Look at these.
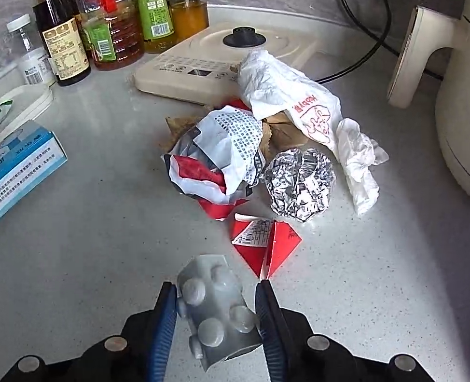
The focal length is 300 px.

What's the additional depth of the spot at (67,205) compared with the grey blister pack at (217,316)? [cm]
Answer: roughly 11.9 centimetres
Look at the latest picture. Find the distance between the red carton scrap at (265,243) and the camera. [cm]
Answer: roughly 18.9 centimetres
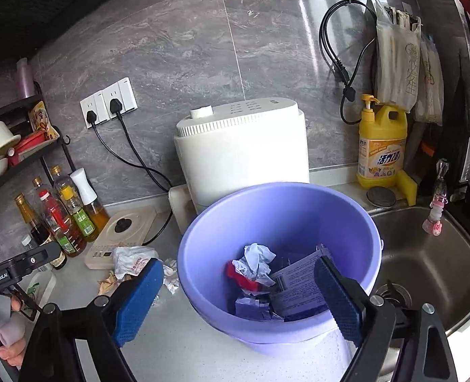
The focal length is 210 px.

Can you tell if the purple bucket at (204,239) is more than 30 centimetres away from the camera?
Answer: no
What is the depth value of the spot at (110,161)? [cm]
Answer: roughly 52.2 centimetres
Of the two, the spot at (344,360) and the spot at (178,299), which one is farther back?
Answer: the spot at (178,299)
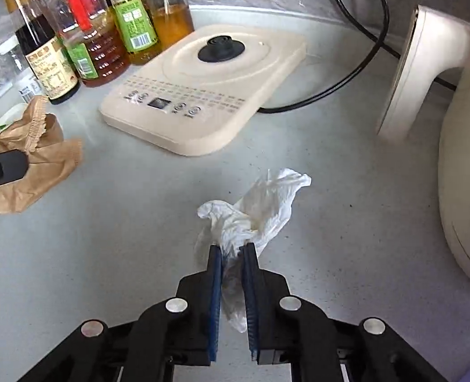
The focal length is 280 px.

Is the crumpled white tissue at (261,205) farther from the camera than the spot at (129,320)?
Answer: no
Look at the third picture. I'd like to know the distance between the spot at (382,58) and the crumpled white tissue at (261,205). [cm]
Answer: roughly 26.1 centimetres
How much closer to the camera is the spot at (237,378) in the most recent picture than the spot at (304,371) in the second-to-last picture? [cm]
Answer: 4.3 centimetres
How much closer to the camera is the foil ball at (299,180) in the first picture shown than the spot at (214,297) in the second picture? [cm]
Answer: 3.4 centimetres
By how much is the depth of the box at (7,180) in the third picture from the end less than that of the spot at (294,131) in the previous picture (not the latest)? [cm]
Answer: 13.4 centimetres
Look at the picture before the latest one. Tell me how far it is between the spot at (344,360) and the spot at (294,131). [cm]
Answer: roughly 31.7 centimetres
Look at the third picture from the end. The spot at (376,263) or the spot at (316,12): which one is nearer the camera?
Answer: the spot at (376,263)
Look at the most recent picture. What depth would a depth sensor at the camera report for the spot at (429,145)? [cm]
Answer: roughly 20.9 centimetres
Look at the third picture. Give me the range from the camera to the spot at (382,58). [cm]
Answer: roughly 26.1 centimetres
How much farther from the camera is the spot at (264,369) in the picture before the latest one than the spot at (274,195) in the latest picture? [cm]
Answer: 6.8 centimetres
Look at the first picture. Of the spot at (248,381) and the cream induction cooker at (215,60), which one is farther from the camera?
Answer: the cream induction cooker at (215,60)
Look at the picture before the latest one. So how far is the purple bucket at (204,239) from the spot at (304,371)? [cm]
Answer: roughly 21.9 centimetres
